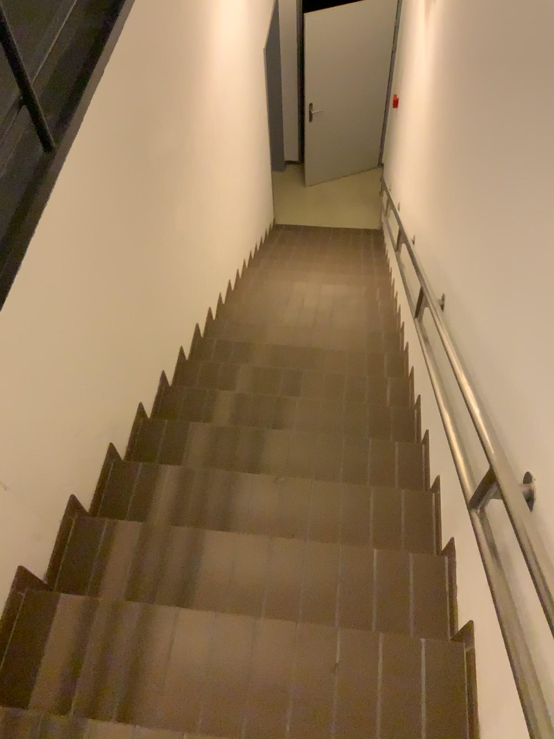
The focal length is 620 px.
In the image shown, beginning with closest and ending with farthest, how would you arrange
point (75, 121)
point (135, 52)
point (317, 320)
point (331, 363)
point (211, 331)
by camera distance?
point (75, 121)
point (135, 52)
point (331, 363)
point (211, 331)
point (317, 320)

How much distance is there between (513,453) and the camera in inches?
52.2

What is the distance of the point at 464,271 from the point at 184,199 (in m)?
1.61

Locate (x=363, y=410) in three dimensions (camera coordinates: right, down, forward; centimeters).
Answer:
(40, 22, 278)

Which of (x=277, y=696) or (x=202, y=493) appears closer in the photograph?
(x=277, y=696)

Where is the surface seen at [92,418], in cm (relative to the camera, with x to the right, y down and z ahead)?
(-61, 19, 205)

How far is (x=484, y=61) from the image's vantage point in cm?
185

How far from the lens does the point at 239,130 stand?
4.47 meters

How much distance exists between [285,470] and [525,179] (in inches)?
53.9

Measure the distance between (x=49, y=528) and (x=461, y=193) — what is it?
1704 mm

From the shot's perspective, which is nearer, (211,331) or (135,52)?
(135,52)

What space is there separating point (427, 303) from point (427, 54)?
1.63m

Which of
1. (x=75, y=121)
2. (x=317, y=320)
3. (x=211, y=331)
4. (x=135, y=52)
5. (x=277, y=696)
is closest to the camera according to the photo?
(x=277, y=696)

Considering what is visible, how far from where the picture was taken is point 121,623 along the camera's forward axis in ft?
5.24

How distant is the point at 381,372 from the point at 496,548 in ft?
6.26

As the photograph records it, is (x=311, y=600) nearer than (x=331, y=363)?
Yes

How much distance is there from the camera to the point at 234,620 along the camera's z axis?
1587mm

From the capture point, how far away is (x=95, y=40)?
196cm

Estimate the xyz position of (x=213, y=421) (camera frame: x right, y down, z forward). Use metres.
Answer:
(-0.27, 0.26, 2.69)

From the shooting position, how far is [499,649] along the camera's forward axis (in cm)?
134

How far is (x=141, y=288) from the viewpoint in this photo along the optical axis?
2.51 m

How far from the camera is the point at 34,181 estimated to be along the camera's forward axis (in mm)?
1659

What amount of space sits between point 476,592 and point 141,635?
33.1 inches
